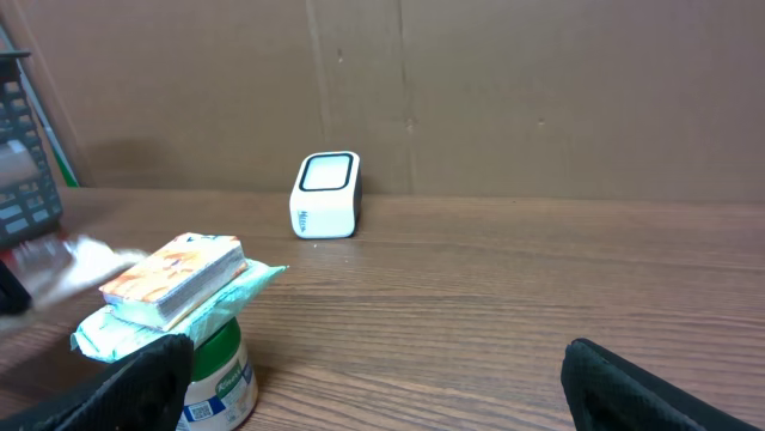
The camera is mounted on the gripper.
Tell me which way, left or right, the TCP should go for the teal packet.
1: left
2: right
1: left
